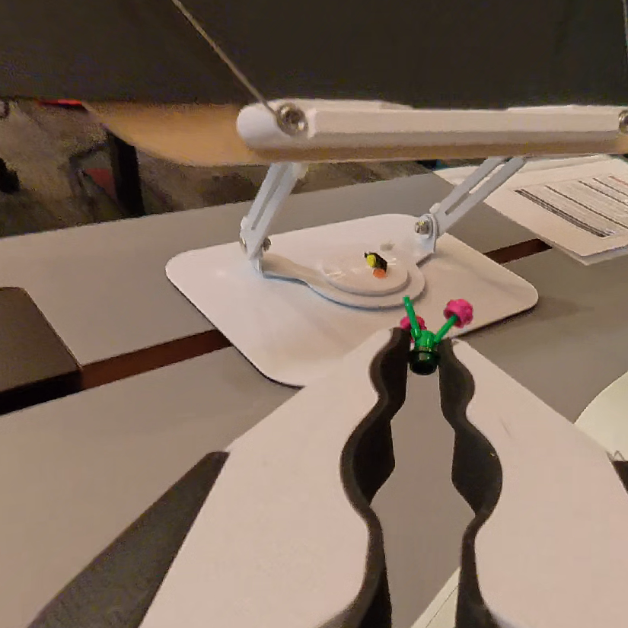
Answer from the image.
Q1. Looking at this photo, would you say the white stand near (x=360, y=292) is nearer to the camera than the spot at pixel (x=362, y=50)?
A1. no

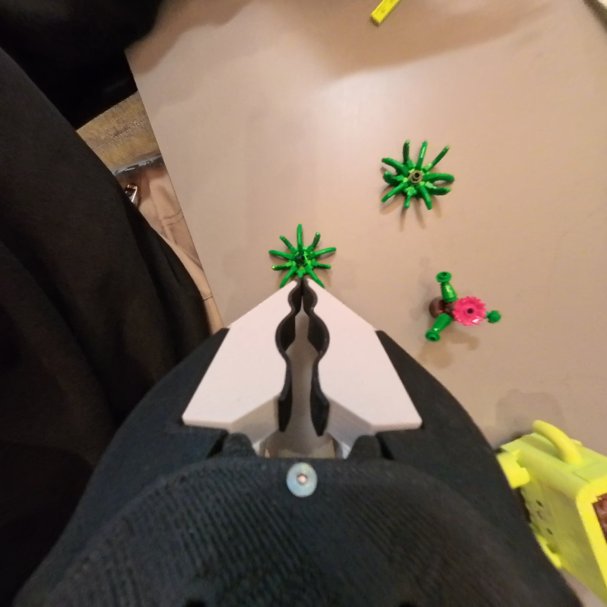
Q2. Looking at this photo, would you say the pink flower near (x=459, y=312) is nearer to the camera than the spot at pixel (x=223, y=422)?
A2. no

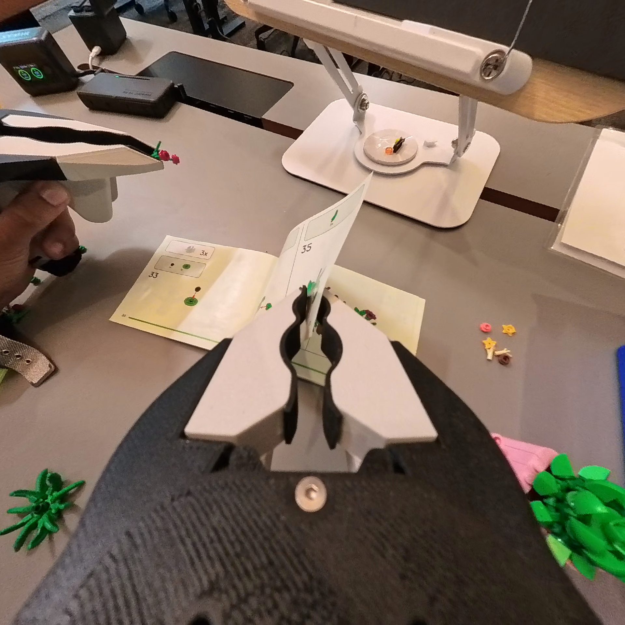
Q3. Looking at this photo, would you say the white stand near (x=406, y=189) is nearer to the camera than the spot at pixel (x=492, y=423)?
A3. no

